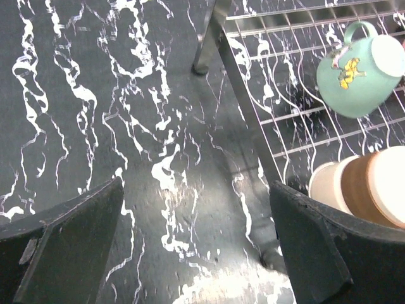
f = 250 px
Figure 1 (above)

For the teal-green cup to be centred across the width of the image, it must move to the left.
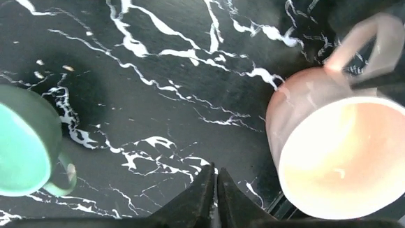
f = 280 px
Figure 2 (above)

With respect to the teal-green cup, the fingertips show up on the right side of the frame.
